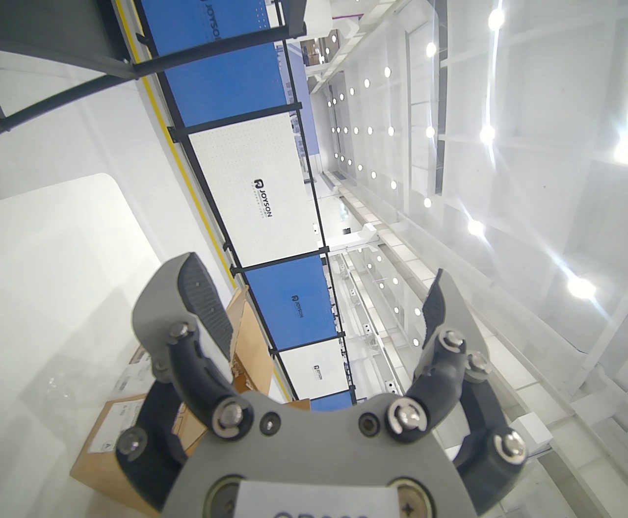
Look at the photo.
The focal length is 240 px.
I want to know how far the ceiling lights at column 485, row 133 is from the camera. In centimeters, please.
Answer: 331.1 cm
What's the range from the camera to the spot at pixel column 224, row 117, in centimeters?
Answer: 218.8 cm
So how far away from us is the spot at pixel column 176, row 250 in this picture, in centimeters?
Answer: 190.4 cm
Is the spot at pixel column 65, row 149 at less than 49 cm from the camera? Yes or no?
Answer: no
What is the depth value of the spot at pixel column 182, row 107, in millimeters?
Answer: 2109 mm
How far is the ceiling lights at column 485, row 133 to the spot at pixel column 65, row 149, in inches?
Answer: 178.4 in
